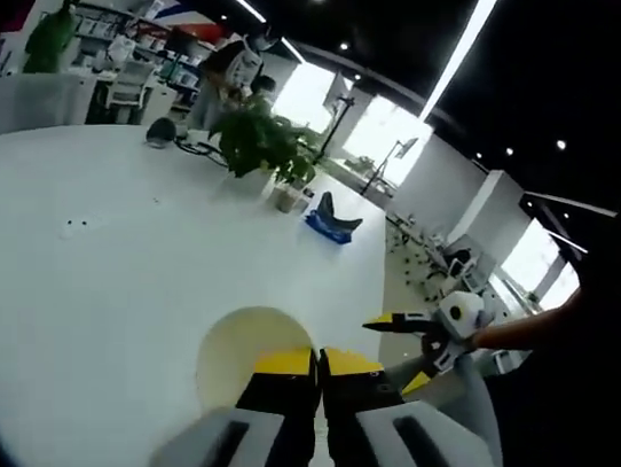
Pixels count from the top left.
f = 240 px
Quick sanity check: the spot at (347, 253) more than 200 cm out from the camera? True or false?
false
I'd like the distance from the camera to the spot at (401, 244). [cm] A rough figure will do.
The camera is 458 cm from the spot at (401, 244).
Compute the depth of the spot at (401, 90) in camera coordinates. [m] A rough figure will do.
4.33 m from the camera.
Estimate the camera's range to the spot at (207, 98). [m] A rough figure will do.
Maybe 1.31 m.
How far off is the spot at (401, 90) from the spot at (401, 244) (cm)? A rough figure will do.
Around 335 cm, point to point.
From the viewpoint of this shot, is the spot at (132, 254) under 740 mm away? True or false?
true
